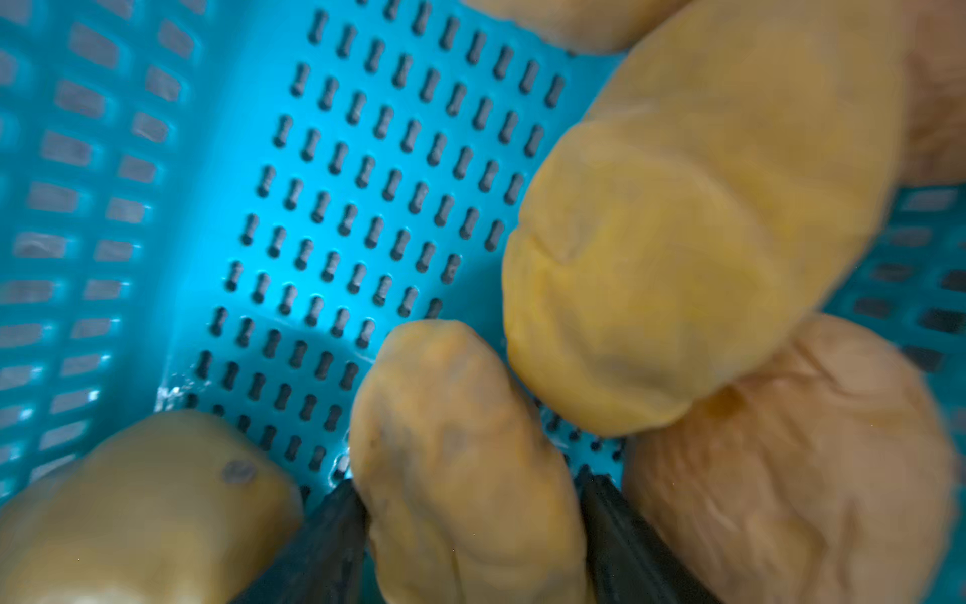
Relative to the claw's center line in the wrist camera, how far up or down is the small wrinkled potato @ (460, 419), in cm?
Shift 3.8 centimeters up to line up.
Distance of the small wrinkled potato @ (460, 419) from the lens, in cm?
It's roughly 6.7 centimeters from the lens.
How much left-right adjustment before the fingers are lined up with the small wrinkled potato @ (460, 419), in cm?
For the small wrinkled potato @ (460, 419): 0.3 centimeters to the left.
